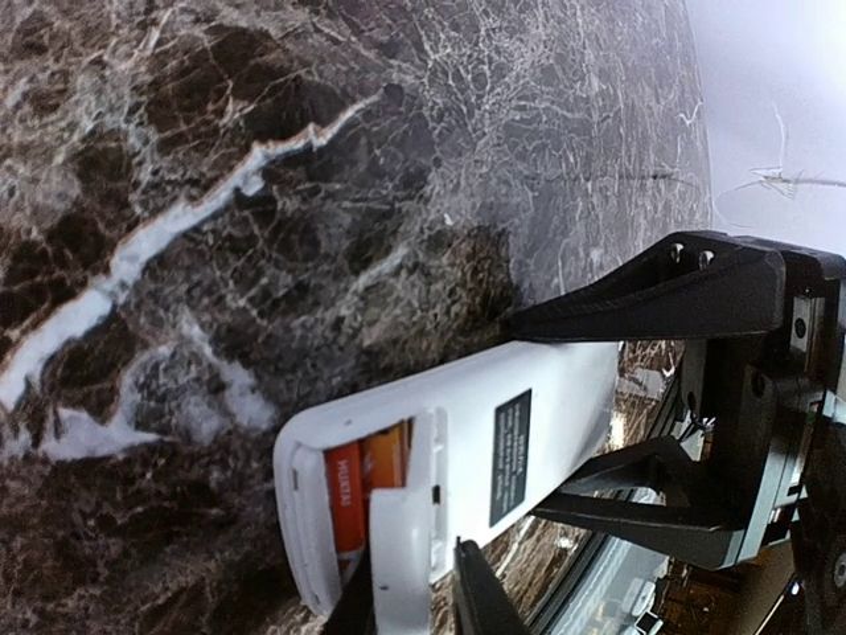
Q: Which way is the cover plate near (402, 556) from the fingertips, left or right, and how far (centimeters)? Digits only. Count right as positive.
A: -0.4
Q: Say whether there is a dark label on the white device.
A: Yes, there is a dark label on the white device.
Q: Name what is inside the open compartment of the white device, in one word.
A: Batteries
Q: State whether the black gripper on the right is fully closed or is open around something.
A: Open, around the white device
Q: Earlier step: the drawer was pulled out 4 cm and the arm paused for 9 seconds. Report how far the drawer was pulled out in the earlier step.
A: 4 cm
